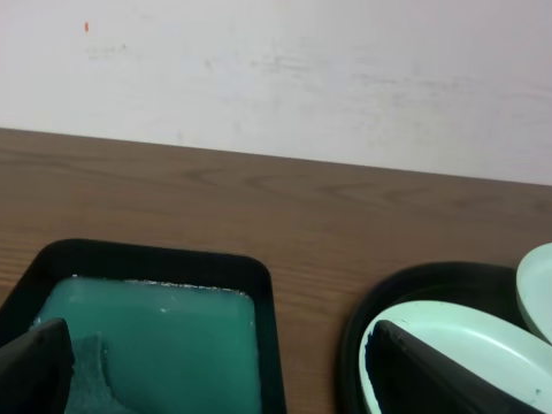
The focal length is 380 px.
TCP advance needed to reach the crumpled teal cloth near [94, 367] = 3.9 inches.
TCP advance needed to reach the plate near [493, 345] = 5.9 inches.
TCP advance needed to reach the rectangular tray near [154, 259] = 7.6 inches.
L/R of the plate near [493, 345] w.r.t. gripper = Right.
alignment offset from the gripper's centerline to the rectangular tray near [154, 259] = 2.2 inches to the left; 4.2 inches down.
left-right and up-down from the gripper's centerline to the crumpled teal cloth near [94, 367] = 3.2 inches to the left; 4.9 inches down.
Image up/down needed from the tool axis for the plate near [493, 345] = Down.
